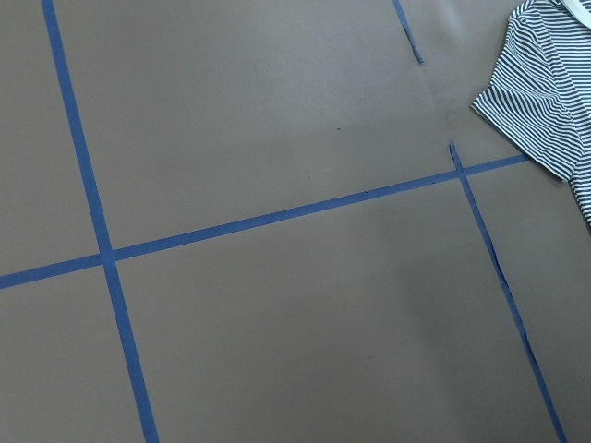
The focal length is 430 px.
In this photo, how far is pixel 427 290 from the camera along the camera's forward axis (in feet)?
1.51

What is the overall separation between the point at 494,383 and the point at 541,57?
45.9 cm

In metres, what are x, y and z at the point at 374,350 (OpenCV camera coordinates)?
(0.078, 0.125, 0.425)

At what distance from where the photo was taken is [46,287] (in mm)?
347

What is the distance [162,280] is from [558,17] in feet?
2.27

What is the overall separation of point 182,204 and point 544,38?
58.1 centimetres

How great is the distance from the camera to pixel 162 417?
13.81 inches

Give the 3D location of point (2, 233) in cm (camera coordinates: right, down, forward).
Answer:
(-23.8, 0.7, 34.7)

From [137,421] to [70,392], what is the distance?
0.184 feet

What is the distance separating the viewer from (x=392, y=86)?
51.7 centimetres

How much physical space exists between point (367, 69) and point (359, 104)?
0.05 m

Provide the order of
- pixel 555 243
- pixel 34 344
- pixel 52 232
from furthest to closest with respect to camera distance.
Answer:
pixel 555 243 > pixel 52 232 > pixel 34 344

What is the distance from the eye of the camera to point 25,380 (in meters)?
0.33

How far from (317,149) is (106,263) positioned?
236 millimetres

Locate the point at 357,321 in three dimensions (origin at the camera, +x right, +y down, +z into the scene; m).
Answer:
(0.061, 0.097, 0.426)

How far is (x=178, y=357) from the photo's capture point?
1.201 feet

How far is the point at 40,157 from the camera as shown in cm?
37.0

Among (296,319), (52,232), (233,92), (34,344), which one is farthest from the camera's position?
(233,92)

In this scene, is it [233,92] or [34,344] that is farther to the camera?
[233,92]

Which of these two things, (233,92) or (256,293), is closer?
(256,293)

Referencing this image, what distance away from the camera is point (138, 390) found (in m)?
0.35

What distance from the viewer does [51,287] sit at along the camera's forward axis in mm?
348
